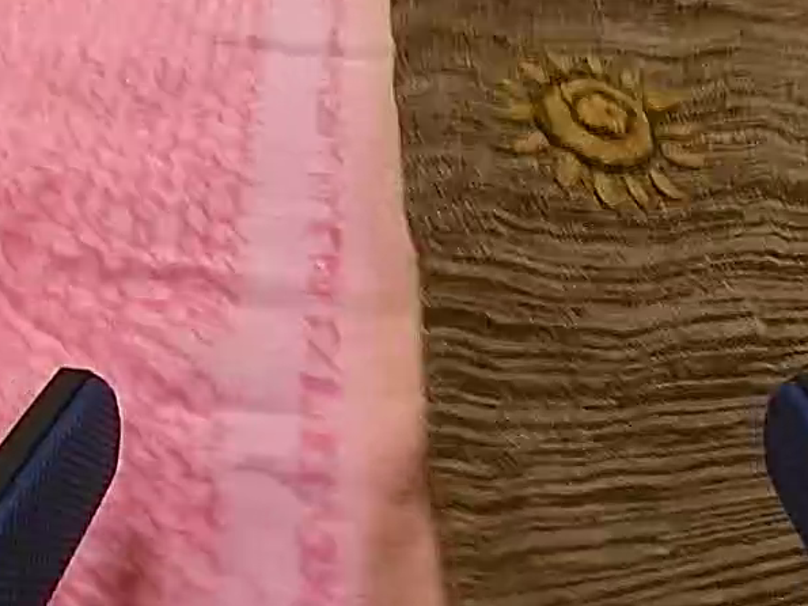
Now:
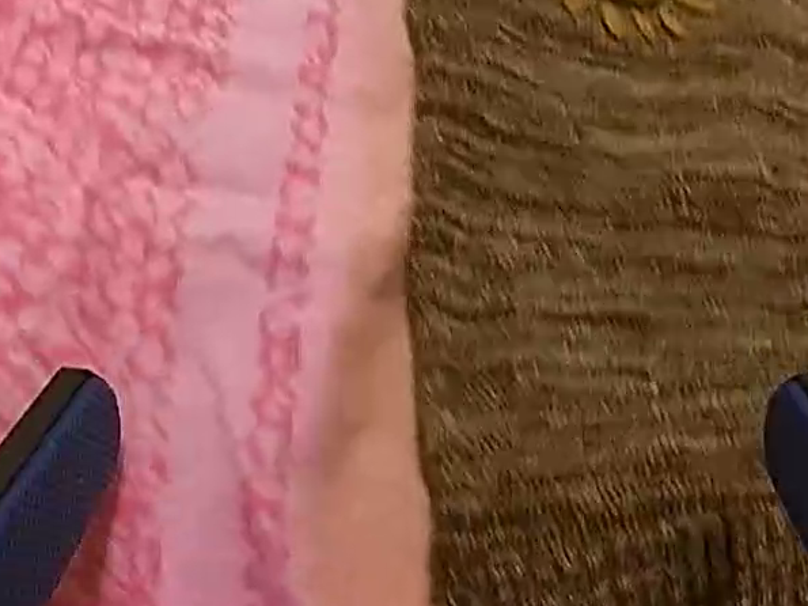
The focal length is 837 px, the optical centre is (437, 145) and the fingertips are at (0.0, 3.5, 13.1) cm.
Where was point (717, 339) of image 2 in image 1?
[721, 496]
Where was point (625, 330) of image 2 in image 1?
[633, 502]
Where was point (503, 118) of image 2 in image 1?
[504, 313]
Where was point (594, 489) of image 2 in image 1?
out of view
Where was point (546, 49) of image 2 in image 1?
[541, 231]
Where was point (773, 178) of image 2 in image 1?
[769, 332]
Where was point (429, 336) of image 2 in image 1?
[451, 533]
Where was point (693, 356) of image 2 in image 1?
[699, 517]
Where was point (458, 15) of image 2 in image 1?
[454, 208]
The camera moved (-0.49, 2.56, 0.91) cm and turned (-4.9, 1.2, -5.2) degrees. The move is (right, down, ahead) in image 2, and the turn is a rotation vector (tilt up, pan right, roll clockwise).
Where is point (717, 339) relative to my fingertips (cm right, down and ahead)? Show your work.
In image 1: (721, 496)
Lens distortion: too large to triangulate
Estimated depth ≈ 14.5 cm
Right of the camera ≈ 5.2 cm
Down from the camera ≈ 3.6 cm
Offset = (right, down, depth) − fingertips = (5.2, 3.6, 14.5) − (0.0, 3.5, 13.1) = (5.2, 0.1, 1.4) cm
Between the fingers? no
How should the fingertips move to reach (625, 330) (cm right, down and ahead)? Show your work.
In image 1: (633, 502)
Lens distortion: too large to triangulate
Estimated depth ≈ 14.3 cm
Right of the camera ≈ 3.3 cm
Down from the camera ≈ 3.3 cm
Offset = (right, down, depth) − fingertips = (3.3, 3.3, 14.3) − (0.0, 3.5, 13.1) = (3.3, -0.2, 1.2) cm
Between the fingers? maybe
